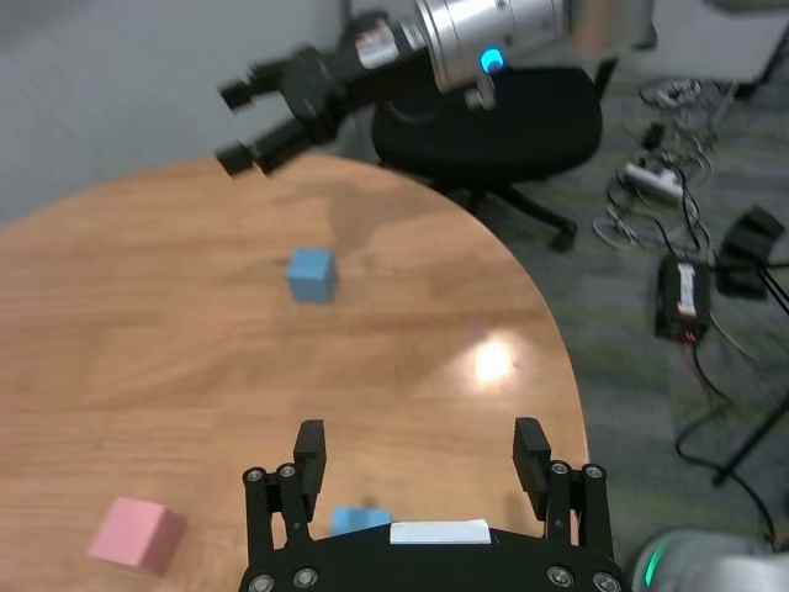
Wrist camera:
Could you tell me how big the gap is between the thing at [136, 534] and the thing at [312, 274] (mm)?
168

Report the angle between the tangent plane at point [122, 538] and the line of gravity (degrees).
90

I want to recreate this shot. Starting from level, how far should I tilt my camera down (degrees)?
49

